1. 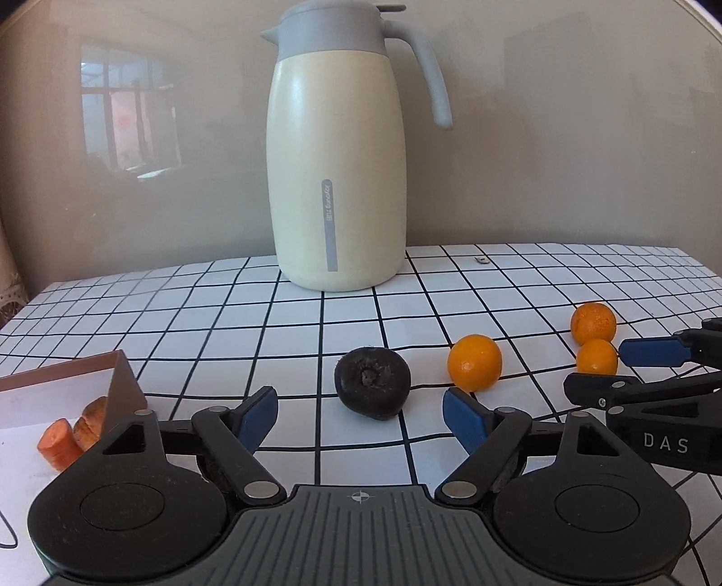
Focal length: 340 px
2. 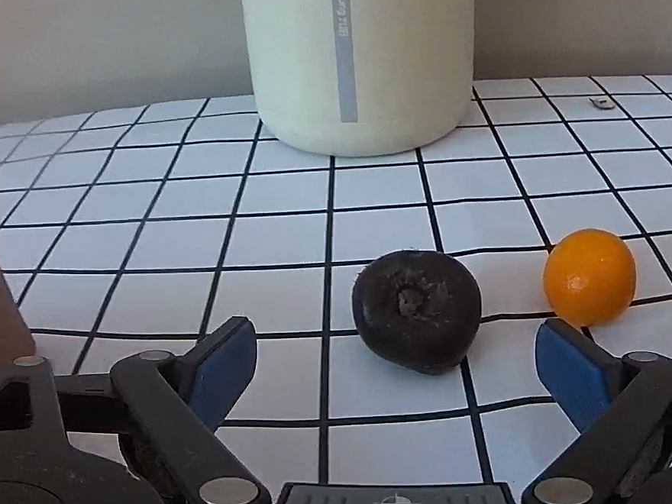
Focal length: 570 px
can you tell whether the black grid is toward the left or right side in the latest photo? left
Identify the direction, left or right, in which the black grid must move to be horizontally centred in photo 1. right
